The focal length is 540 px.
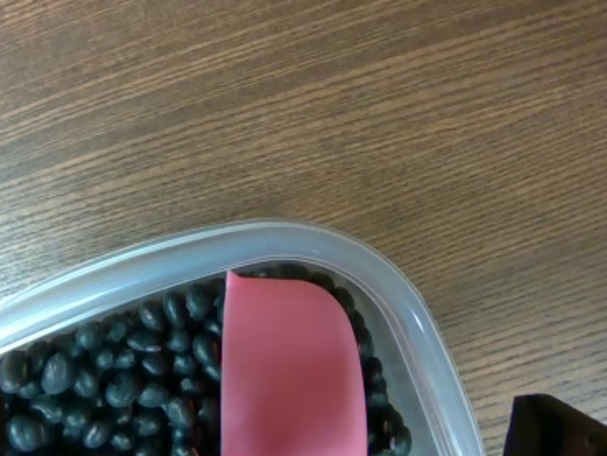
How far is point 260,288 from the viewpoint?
138mm

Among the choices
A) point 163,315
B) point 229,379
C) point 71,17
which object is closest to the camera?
point 229,379

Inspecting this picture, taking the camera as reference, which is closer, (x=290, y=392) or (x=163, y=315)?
(x=290, y=392)

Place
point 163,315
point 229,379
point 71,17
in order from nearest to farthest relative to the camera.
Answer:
point 229,379
point 163,315
point 71,17

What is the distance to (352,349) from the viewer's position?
14.0 cm

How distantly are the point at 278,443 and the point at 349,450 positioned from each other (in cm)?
1.8

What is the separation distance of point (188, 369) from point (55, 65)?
0.134 meters

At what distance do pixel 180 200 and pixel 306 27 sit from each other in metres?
0.083

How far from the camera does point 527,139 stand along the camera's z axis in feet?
0.680

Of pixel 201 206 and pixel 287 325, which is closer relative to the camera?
pixel 287 325

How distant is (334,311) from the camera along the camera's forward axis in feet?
0.459

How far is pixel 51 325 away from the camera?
5.40 inches

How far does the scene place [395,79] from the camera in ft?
0.678

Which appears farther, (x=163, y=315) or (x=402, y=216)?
(x=402, y=216)

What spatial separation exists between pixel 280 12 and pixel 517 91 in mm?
95

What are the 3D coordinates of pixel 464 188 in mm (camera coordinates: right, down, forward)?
(61, -15, 207)

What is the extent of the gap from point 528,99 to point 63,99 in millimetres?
181

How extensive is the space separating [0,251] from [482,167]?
0.193 metres

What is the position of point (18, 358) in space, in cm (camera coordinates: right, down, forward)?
(-7.8, 3.5, 14.0)

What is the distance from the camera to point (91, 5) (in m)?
0.205

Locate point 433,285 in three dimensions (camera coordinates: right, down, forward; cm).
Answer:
(4.9, 2.2, 20.8)

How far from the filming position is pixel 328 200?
0.679 ft

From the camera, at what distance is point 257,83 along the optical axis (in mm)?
206
